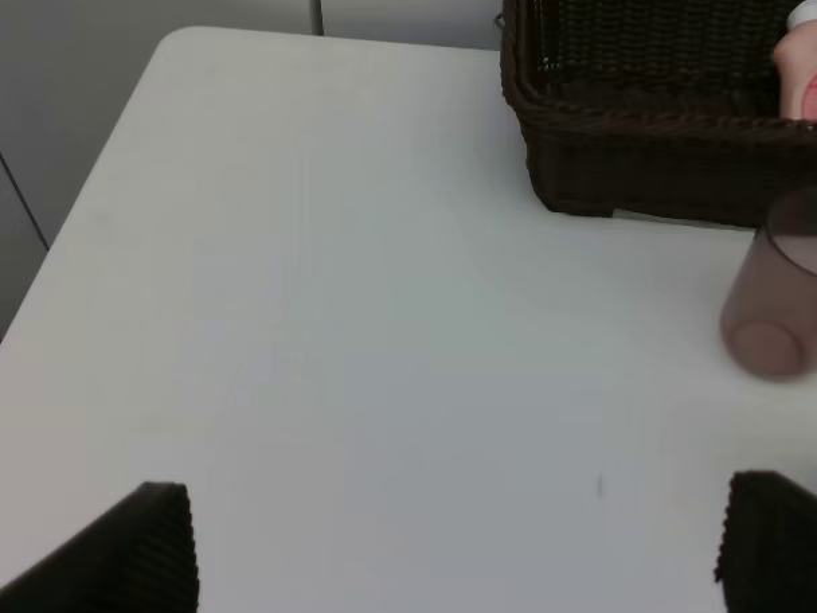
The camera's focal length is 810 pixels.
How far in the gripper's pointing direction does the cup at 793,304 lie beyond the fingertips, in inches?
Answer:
11.0 inches
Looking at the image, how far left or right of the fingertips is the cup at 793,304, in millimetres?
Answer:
right: 179 millimetres
